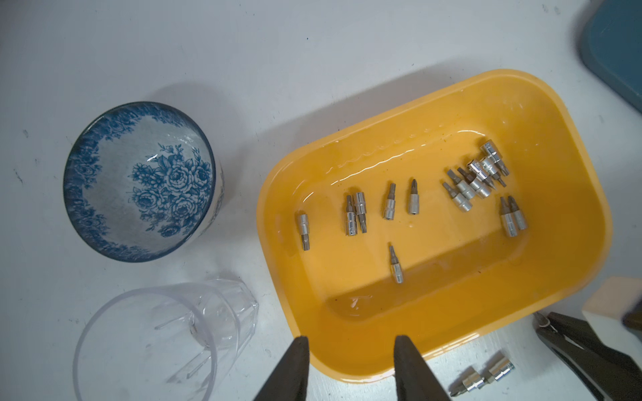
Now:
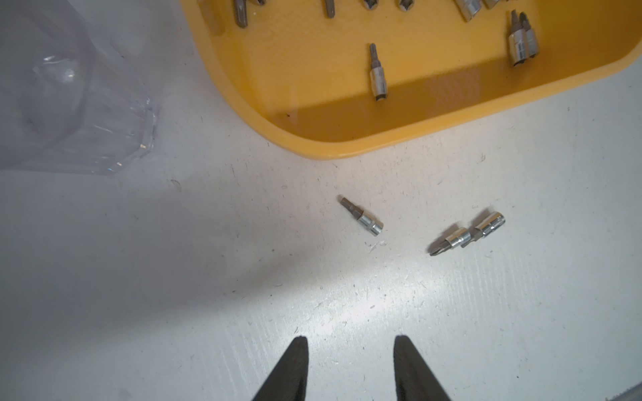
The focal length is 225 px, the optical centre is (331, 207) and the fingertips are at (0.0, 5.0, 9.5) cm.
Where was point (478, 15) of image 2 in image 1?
[474, 206]
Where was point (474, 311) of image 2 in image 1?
out of view
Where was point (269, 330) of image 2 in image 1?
out of view
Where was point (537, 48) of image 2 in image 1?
[525, 225]
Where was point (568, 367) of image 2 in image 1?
out of view
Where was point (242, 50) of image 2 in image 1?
[304, 262]
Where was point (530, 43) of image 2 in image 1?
[519, 222]
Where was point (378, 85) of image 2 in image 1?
[397, 277]
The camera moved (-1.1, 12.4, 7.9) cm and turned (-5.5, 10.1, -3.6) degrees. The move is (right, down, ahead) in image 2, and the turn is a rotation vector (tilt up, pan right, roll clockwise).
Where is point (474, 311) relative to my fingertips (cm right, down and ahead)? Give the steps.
Match in image 1: out of view, so can't triangulate
Estimated depth ≈ 18.7 cm
Right of the camera ≈ 11.9 cm
Down from the camera ≈ 8.1 cm
From the fingertips = (right, down, depth) - fingertips = (11.9, 8.1, 18.7) - (0.0, 5.0, 9.5) = (11.9, 3.1, 9.2) cm
Between the fingers? no
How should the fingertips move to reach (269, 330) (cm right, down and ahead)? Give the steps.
Match in image 1: out of view, so can't triangulate
Estimated depth ≈ 15.8 cm
Right of the camera ≈ -4.4 cm
Down from the camera ≈ 8.1 cm
From the fingertips = (right, down, depth) - fingertips = (-4.4, 8.1, 15.8) - (0.0, 5.0, 9.5) = (-4.4, 3.1, 6.3) cm
Between the fingers? no
